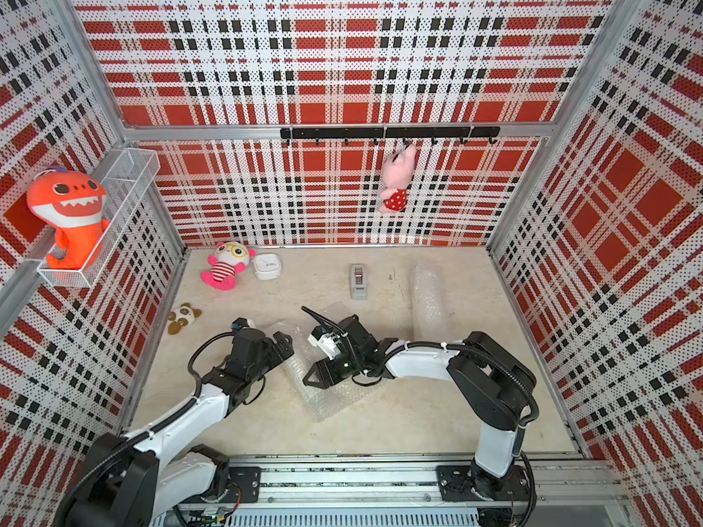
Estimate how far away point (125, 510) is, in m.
0.401
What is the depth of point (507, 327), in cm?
101.6
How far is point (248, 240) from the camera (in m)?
1.278
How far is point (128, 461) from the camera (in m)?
0.446
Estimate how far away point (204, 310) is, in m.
1.068
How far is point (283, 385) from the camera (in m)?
0.898
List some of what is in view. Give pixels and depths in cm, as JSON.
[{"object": "pink striped plush doll", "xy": [230, 258], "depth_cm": 111.8}, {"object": "white alarm clock", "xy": [268, 265], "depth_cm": 114.1}, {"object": "brown white plush dog", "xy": [184, 315], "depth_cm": 101.3}]
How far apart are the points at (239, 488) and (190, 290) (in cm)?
63.5
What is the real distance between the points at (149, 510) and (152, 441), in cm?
8.3
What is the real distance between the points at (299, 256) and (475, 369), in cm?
80.6
